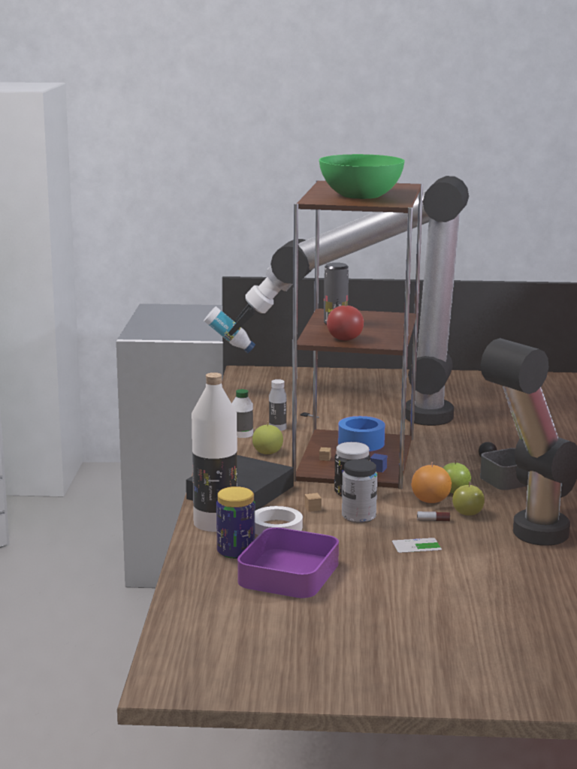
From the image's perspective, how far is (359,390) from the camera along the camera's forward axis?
340.1 cm

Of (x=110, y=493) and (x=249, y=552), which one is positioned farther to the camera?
(x=110, y=493)

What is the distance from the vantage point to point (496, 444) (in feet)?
9.899

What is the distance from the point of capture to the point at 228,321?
127.92 inches

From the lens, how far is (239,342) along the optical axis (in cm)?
325.7

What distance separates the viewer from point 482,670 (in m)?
2.049

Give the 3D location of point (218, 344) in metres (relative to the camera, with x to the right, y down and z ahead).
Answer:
(-0.212, -0.121, 3.889)

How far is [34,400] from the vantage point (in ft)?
15.568

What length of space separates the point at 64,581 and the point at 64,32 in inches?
78.19

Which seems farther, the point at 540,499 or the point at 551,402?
the point at 551,402

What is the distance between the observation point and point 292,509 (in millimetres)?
2593

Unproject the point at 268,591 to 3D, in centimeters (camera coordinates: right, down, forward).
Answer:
(-3.6, 37.0, 230.0)

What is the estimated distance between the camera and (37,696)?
354.0 cm

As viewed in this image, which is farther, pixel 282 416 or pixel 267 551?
pixel 282 416

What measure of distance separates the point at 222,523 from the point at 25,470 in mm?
2571

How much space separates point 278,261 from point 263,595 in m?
1.102

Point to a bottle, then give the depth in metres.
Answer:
(225,328), 3.244 metres

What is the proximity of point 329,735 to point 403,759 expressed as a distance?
212 millimetres
